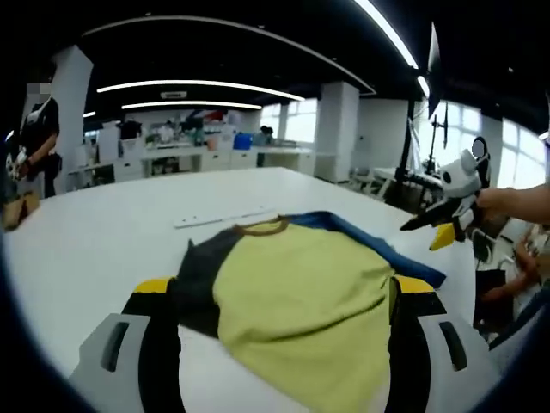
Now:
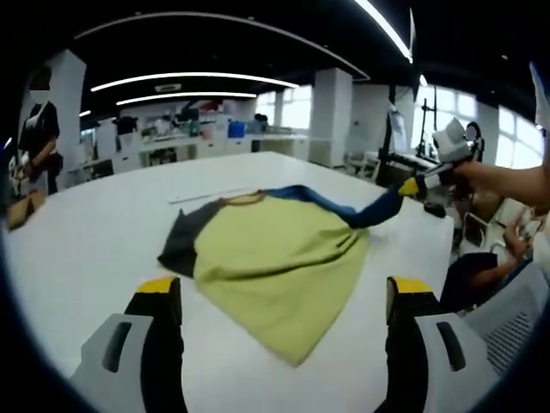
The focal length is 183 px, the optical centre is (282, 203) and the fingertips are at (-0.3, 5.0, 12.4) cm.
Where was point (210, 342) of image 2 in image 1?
out of view
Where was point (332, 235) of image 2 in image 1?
[373, 275]
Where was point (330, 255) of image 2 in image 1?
[376, 300]
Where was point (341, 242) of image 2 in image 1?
[383, 283]
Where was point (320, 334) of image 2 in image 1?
[371, 394]
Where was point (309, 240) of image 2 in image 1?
[351, 284]
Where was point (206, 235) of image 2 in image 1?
[226, 277]
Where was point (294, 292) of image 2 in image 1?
[343, 351]
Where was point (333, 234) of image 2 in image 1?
[374, 274]
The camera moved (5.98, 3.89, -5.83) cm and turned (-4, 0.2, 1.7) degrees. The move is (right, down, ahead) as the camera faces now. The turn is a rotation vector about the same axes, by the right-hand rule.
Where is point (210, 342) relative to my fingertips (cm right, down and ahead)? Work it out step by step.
In image 1: out of view, so can't triangulate
Depth by eye ~ 14.5 cm
Right of the camera ~ -8.0 cm
Down from the camera ~ 15.2 cm
From the fingertips = (right, down, depth) - fingertips = (-8.0, 15.2, 14.5) - (-0.3, 5.0, 12.4) = (-7.7, 10.2, 2.1) cm
Would closing now pinch that exact spot? no
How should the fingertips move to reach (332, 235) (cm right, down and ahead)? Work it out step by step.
In image 1: (373, 275)
Lens distortion: too large to triangulate
Depth by eye ~ 33.1 cm
Right of the camera ~ 9.2 cm
Down from the camera ~ 6.0 cm
From the fingertips = (right, down, depth) - fingertips = (9.2, 6.0, 33.1) - (-0.3, 5.0, 12.4) = (9.5, 1.0, 20.7) cm
Would closing now pinch that exact spot? no
